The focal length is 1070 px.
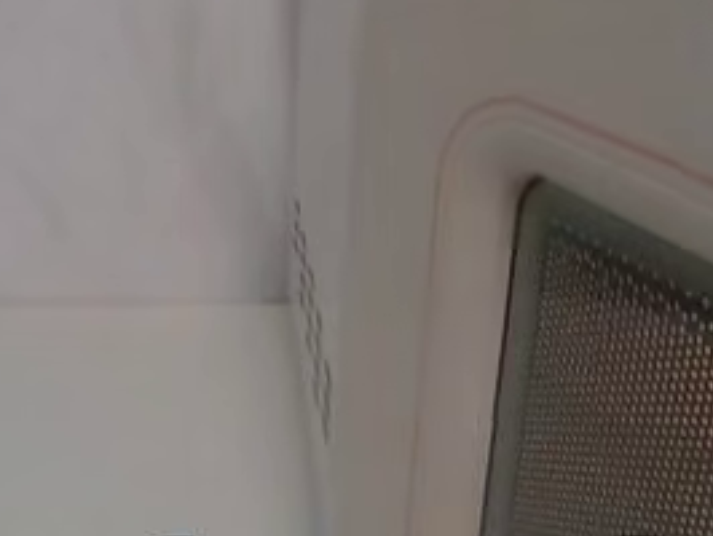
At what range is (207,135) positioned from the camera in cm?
56.0

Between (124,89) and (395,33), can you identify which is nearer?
(395,33)

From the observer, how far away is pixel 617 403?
0.707 feet

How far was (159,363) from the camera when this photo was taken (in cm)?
53.7

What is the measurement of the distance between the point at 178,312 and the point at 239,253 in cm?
4.7

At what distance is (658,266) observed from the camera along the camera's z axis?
19.7 cm

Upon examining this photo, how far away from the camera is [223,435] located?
0.488 metres

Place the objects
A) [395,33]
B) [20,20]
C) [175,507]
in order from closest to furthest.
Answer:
[395,33], [175,507], [20,20]

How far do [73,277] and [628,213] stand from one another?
0.441 m

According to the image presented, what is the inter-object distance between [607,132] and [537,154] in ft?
0.080

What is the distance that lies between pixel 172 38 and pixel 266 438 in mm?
206

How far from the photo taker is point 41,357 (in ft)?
1.752

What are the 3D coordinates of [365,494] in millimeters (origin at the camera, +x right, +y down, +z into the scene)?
(3, 63, 303)

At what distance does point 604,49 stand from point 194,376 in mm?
377

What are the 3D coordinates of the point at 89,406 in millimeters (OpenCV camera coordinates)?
(-124, 64, 499)

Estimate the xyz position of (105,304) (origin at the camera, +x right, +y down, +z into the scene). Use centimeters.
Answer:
(-13.8, 1.9, 58.7)

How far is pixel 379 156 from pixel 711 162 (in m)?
0.105

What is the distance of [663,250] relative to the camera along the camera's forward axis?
0.639 ft

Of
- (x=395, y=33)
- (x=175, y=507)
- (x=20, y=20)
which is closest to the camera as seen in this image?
(x=395, y=33)

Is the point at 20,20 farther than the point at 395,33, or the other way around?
the point at 20,20

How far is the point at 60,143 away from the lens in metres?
0.552

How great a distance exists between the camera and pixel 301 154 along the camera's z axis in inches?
19.75

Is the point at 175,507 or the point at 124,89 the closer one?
the point at 175,507
